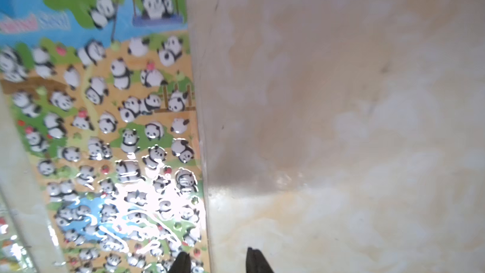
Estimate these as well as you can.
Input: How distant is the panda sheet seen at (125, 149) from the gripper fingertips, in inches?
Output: About 3.0 inches from the panda sheet seen at (125, 149).
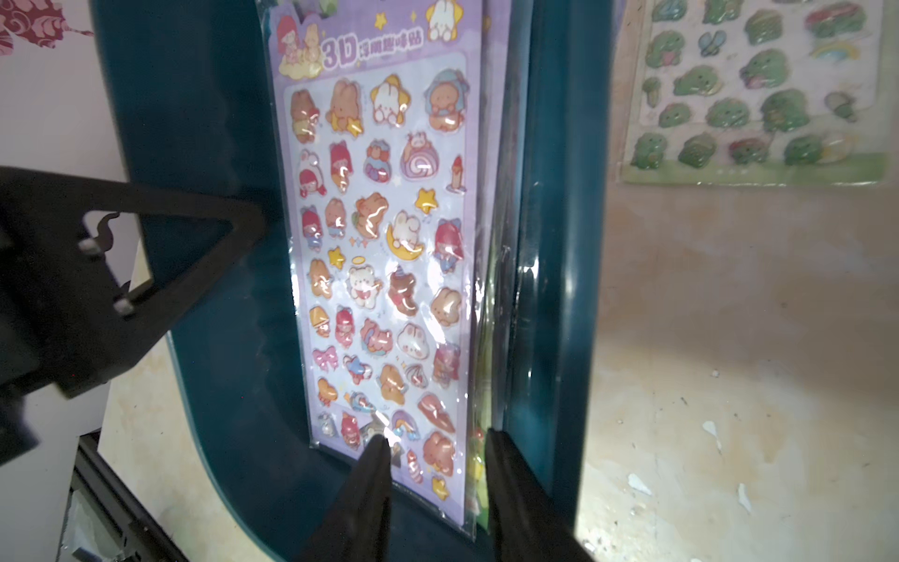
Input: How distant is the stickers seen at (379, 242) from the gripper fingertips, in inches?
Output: About 3.1 inches from the stickers seen at (379, 242).
